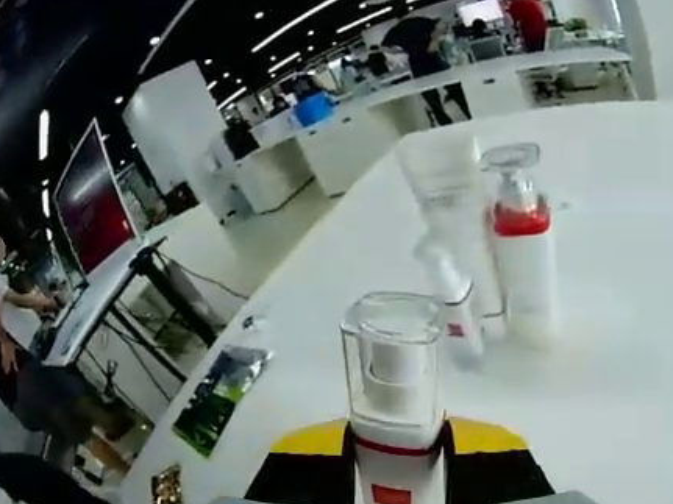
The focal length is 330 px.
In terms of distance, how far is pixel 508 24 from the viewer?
311.6 centimetres

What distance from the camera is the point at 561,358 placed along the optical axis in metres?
0.211

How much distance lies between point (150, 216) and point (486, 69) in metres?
4.759

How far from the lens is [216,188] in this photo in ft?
14.049

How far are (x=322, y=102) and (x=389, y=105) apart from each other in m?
0.642

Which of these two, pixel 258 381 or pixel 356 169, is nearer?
pixel 258 381

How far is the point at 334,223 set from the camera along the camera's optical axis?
651mm

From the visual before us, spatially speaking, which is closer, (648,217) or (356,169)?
(648,217)

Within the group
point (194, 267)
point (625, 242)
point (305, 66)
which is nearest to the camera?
point (625, 242)

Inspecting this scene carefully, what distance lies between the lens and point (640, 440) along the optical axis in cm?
12.0

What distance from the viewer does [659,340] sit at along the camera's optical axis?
162 mm

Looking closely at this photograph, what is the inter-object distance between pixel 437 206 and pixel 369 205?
443 millimetres

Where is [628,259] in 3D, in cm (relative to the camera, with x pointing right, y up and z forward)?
(29.6, -0.1, 24.1)

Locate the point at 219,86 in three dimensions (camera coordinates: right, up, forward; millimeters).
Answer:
(-2051, 2740, 4786)

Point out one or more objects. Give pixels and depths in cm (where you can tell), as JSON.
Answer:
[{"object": "clear-capped bottle", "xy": [395, 412]}, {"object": "red-capped bottle", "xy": [523, 256], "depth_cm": 18.4}]

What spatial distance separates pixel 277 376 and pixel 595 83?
474.6 cm

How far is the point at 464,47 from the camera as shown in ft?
10.802

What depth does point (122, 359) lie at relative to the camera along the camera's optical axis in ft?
4.639
